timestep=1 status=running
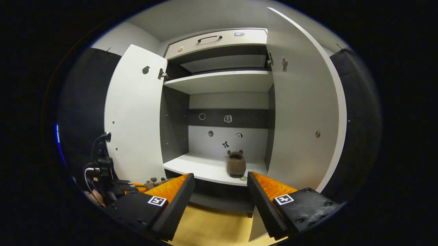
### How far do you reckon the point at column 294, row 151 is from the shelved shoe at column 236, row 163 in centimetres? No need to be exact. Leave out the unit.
29

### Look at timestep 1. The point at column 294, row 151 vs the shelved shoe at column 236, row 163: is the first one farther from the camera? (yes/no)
no

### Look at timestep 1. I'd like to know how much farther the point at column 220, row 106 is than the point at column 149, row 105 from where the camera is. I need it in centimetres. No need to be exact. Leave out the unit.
28

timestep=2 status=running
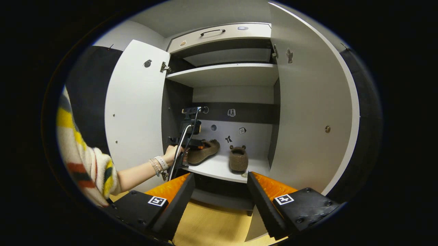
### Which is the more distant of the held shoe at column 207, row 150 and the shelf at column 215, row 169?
held shoe

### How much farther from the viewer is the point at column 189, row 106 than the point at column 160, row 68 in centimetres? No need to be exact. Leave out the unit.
30

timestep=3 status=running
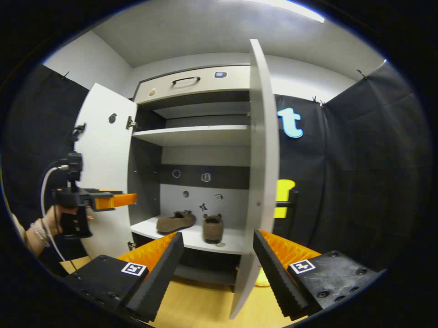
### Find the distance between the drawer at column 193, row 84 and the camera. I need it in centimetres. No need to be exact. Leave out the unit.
48

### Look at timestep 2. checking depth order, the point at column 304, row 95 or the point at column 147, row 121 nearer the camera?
point at column 304, row 95

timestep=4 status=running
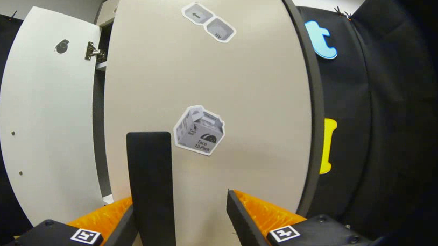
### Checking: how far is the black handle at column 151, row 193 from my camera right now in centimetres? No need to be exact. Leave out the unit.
11

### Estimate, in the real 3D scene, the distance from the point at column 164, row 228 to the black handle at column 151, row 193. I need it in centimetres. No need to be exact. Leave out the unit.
4

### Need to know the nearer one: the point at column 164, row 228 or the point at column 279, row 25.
point at column 164, row 228

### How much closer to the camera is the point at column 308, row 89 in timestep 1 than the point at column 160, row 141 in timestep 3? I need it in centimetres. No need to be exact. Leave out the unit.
55

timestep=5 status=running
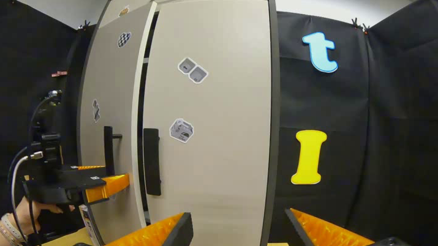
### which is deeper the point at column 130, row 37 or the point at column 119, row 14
point at column 119, row 14

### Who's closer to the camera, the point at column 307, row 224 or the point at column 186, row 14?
point at column 307, row 224

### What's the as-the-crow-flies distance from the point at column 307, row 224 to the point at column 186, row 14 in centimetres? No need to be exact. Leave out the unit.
46

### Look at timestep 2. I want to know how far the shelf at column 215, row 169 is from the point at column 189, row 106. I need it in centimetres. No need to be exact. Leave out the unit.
47

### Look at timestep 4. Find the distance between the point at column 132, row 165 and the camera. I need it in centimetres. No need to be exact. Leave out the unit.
10

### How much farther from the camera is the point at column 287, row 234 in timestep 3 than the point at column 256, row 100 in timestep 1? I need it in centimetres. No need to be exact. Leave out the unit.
28

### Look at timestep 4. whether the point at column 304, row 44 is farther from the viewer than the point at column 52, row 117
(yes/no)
no

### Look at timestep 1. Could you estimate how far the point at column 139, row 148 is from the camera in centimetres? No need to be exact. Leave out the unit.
33

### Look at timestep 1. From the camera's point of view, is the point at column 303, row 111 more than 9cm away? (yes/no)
yes

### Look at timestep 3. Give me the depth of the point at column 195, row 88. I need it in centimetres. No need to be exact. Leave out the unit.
47

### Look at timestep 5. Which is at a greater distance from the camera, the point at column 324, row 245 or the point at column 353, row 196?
point at column 353, row 196

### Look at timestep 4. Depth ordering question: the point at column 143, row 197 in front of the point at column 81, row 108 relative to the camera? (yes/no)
yes

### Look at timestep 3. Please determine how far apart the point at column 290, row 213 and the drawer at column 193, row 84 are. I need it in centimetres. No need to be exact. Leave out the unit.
106

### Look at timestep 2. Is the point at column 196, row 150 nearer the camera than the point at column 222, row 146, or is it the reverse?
point at column 196, row 150

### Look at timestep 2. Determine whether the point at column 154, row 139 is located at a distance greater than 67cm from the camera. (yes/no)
no

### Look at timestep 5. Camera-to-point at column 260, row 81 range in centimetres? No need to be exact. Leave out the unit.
35

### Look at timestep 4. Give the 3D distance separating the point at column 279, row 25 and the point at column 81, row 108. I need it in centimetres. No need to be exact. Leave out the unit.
48

